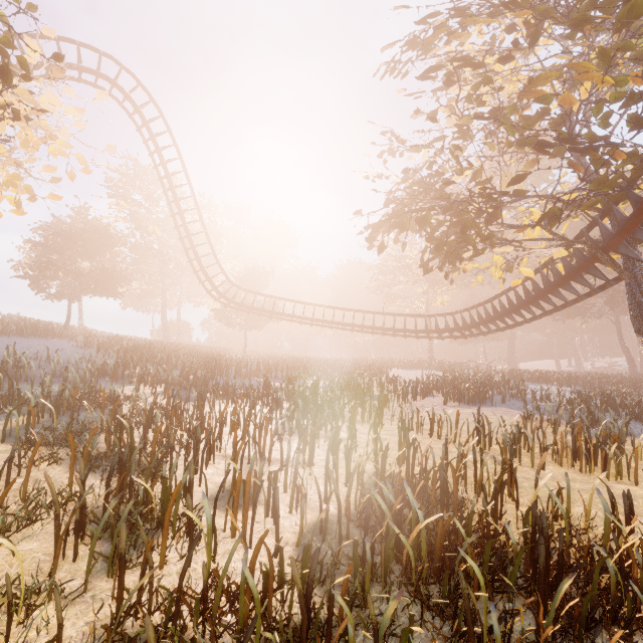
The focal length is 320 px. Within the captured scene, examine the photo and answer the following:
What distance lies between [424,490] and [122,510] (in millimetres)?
5199

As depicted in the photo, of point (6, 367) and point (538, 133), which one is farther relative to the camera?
point (6, 367)

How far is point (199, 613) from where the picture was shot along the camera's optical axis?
3371 mm

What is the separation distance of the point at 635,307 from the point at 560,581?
10061mm

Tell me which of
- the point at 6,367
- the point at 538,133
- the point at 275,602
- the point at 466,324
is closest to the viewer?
the point at 275,602

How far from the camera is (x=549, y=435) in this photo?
12000 millimetres

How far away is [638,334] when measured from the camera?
10.2 meters

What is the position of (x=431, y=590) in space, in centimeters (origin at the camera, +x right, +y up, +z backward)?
(142, -347, -415)

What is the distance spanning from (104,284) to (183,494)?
35315 millimetres

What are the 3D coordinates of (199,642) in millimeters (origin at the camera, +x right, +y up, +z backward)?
(-1228, -3229, -3234)

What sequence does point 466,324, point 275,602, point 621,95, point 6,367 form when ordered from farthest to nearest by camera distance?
point 466,324 > point 6,367 > point 621,95 > point 275,602

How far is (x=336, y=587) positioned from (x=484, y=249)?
459 inches

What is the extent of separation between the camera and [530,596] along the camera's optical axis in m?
4.05

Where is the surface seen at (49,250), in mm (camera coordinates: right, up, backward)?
(-27605, 7195, -32656)

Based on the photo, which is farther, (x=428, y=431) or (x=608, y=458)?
(x=428, y=431)

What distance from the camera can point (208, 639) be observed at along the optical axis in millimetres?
3273

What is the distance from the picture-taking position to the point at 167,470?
22.1 ft

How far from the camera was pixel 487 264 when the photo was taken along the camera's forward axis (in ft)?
53.5

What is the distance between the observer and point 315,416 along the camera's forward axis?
10586mm

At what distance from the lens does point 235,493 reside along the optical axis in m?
4.82

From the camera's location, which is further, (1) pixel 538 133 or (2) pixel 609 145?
(1) pixel 538 133

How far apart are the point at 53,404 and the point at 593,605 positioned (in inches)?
527

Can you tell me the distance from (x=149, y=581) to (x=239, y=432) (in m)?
6.80
